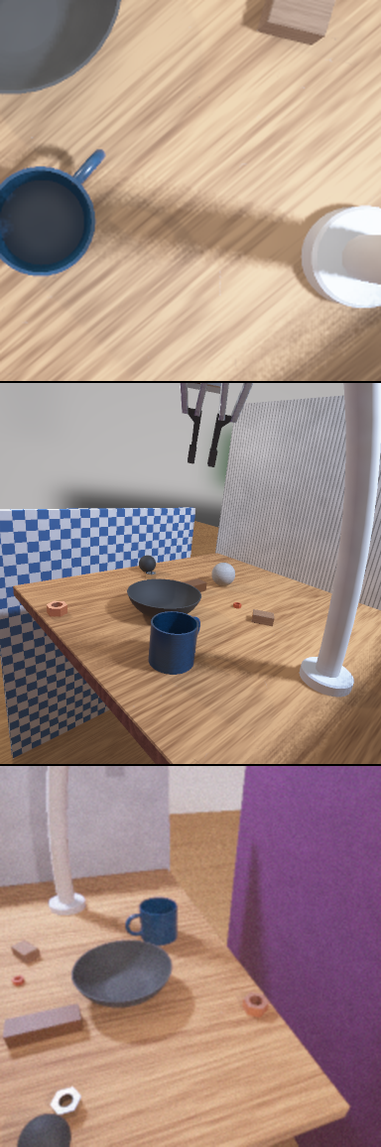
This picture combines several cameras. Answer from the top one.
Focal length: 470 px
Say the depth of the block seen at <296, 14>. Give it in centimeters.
47.7 cm
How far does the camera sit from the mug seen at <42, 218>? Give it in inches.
16.4 in
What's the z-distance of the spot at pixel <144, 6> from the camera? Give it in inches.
18.2 in
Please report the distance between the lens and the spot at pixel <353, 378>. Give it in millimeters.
495 mm
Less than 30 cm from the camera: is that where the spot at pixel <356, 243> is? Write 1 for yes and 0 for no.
0
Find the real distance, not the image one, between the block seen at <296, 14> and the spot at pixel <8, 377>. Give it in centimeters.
41.2 cm
